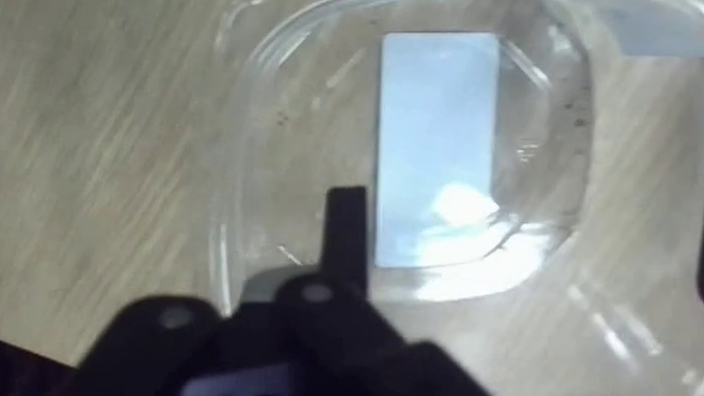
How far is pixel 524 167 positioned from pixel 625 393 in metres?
0.128

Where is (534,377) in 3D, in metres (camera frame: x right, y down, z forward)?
(0.084, 0.082, 0.408)

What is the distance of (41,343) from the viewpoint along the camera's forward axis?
1.225 feet

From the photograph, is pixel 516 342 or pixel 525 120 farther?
pixel 516 342

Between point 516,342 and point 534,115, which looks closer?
point 534,115

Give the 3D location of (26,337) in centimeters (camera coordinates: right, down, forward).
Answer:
(-13.3, 5.7, 37.2)

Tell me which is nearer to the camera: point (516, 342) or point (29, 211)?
point (29, 211)

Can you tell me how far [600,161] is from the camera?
0.370m

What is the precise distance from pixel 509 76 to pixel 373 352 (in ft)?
0.865

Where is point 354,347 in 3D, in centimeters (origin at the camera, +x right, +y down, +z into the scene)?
(0.0, 1.8, 10.7)

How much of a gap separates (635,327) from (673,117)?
3.96 inches

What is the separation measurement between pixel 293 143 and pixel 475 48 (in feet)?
0.269

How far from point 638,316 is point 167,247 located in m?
0.212

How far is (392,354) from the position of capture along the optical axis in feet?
0.334

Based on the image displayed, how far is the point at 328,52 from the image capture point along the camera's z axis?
340 millimetres

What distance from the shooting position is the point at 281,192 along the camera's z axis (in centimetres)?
36.0

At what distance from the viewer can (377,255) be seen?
14.76 inches

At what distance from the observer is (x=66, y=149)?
34.4 centimetres

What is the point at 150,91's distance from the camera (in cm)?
33.9

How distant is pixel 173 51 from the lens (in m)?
0.334

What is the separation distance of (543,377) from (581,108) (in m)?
0.129
